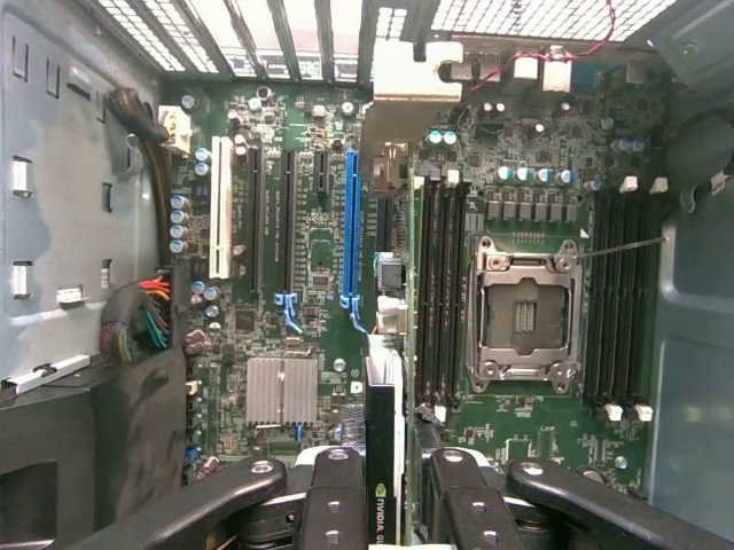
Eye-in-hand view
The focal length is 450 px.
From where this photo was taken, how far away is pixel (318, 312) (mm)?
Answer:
292 mm, roughly.
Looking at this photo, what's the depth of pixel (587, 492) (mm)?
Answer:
It's 90 mm away.
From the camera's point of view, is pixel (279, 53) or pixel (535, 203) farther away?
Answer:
Pixel (535, 203) is the more distant one.
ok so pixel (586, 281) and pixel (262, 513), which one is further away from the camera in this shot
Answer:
Pixel (586, 281) lies farther out.
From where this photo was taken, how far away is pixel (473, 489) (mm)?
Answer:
Looks like 89 mm.
